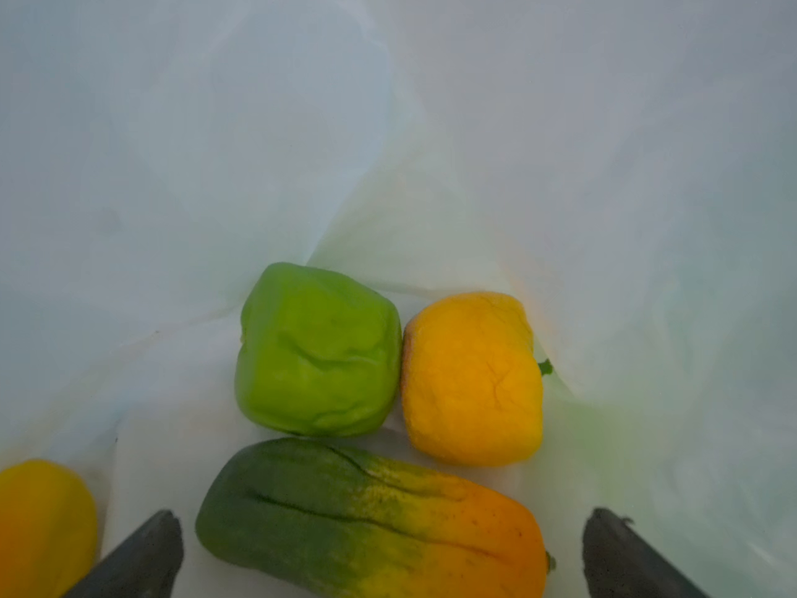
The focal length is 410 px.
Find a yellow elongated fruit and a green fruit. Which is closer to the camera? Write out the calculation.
Yellow elongated fruit: pixel (390, 535), depth ≈ 13.1 cm
Green fruit: pixel (319, 353), depth ≈ 16.0 cm
Compare the depths: 13.1 < 16.0
Closer to the camera: yellow elongated fruit
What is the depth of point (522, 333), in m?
0.171
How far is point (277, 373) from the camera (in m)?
0.156
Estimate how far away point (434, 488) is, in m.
0.140
